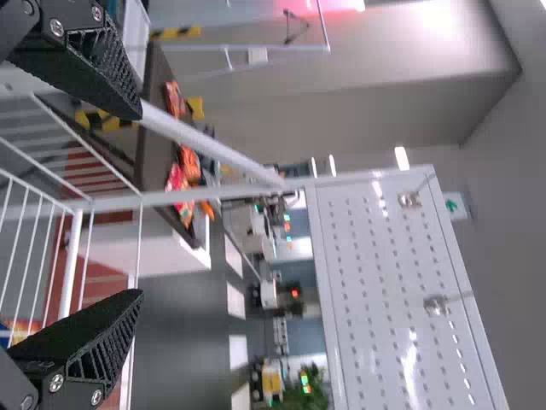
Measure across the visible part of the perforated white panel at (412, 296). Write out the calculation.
Real size ≈ 19.1 cm
Edge pixels: (322, 313), (470, 286)
Apparent size = sqrt((470 - 322)^2 + (313 - 286)^2) = 150 px
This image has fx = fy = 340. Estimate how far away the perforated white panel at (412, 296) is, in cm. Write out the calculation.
Depth = focal length * real size / apparent size = 340 * 19.1 / 150 = 43.3 cm
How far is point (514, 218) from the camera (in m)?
2.067
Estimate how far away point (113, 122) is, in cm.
201.0
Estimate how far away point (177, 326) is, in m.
3.391
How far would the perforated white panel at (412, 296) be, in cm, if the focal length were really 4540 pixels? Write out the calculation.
Depth = focal length * real size / apparent size = 4540 * 19.1 / 150 = 578.1 cm
